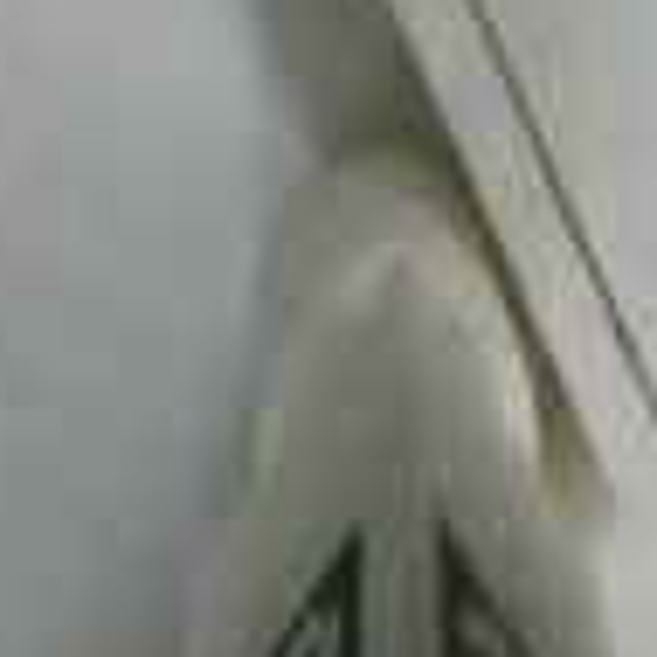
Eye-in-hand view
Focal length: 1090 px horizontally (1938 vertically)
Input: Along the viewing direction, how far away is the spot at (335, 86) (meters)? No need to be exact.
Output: 0.15 meters
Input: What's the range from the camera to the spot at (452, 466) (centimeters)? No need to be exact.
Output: 10 centimeters
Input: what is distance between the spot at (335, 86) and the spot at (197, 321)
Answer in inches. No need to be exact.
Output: 1 inch
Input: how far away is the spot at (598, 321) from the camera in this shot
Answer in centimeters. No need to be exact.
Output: 13 centimeters
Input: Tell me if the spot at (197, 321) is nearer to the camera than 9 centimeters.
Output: Nope
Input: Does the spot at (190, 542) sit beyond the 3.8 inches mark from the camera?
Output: Yep
